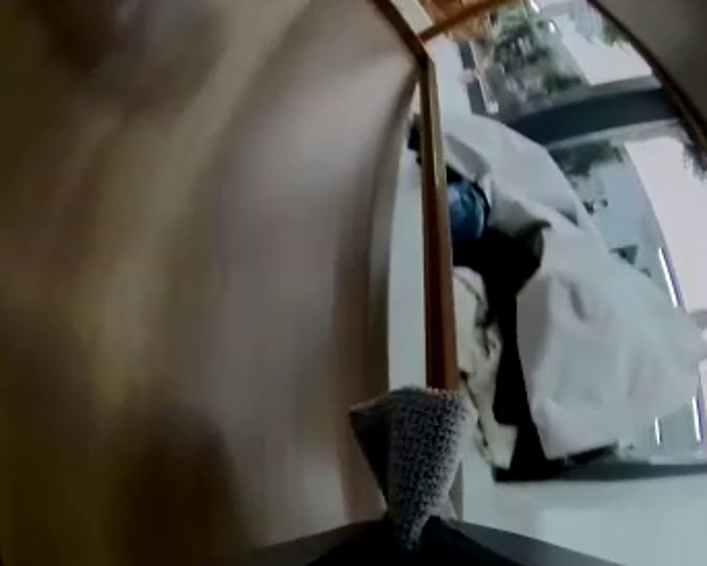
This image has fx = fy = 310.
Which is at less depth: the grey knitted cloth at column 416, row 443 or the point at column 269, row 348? the grey knitted cloth at column 416, row 443
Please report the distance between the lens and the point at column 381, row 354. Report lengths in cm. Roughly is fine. approximately 21 centimetres
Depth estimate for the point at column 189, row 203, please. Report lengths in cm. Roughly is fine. approximately 13 centimetres
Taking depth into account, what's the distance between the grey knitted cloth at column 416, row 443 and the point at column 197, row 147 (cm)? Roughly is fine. approximately 15 centimetres
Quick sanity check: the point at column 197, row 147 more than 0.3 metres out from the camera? no
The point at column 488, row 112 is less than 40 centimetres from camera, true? no
